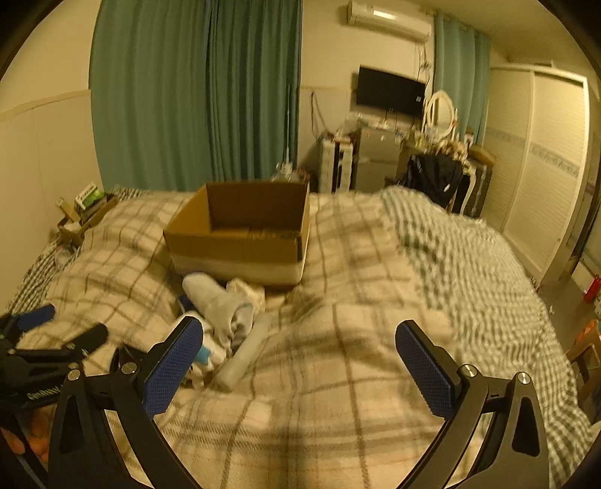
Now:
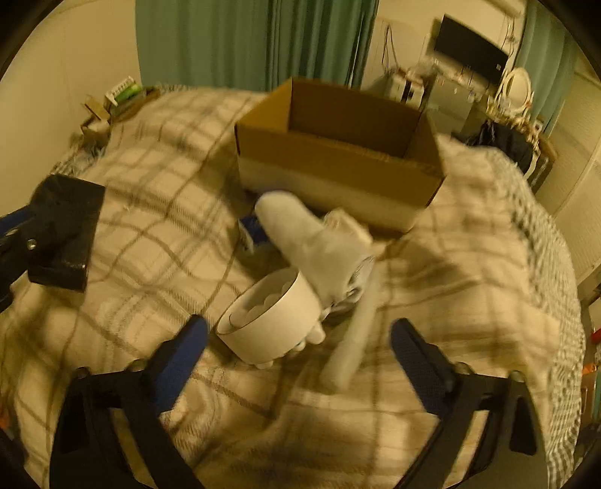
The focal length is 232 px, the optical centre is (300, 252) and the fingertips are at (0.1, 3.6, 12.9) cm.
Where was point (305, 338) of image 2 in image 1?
[211, 361]
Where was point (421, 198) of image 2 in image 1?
[291, 257]
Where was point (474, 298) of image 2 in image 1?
[319, 315]
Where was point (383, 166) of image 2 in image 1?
[253, 243]
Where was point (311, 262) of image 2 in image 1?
[212, 313]
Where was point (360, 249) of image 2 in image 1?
[240, 300]
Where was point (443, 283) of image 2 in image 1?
[308, 312]
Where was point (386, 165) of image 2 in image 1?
[255, 241]
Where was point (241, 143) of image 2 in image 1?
[169, 245]
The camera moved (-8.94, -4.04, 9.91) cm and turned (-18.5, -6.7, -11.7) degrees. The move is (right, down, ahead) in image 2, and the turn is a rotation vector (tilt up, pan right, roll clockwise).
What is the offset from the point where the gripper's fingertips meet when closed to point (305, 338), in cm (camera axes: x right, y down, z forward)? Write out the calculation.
Same point in image 1: (211, 361)
Lens distortion: too large to triangulate
Estimated depth ≈ 16.0 cm
Right of the camera ≈ 0.4 cm
Down from the camera ≈ 6.3 cm
From the fingertips = (right, down, depth) − fingertips = (0.4, 6.3, 16.0) − (0.1, 3.6, 12.9) = (0.3, 2.7, 3.1) cm
Between the fingers? no
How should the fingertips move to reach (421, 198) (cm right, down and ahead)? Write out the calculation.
Same point in image 1: (291, 257)
Lens distortion: too large to triangulate
Estimated depth ≈ 20.6 cm
Right of the camera ≈ 12.1 cm
Down from the camera ≈ -5.5 cm
From the fingertips = (right, down, depth) − fingertips = (12.1, -5.5, 20.6) − (0.1, 3.6, 12.9) = (12.0, -9.1, 7.7) cm
Between the fingers? no
